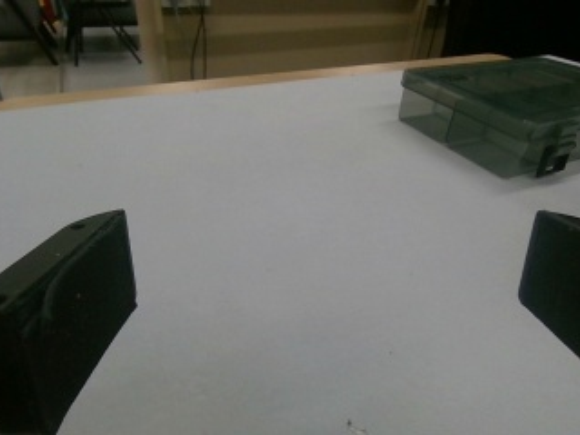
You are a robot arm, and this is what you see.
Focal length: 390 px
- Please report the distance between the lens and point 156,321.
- Its depth is about 17.1 cm.
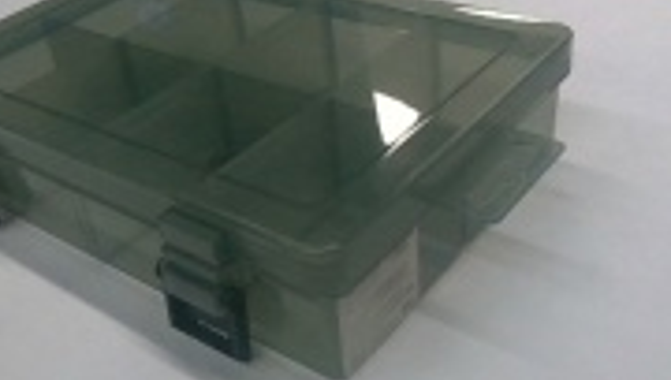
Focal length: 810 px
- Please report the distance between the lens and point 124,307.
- Its depth is about 24.1 cm.
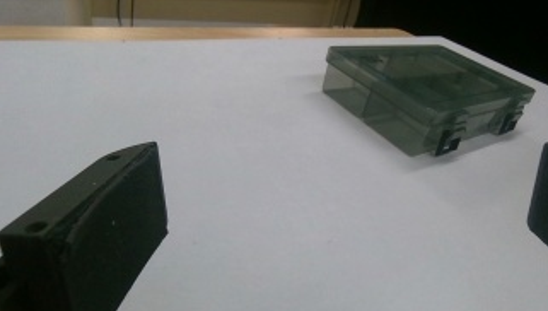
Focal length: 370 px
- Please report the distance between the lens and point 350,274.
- Its depth is about 19.7 cm.
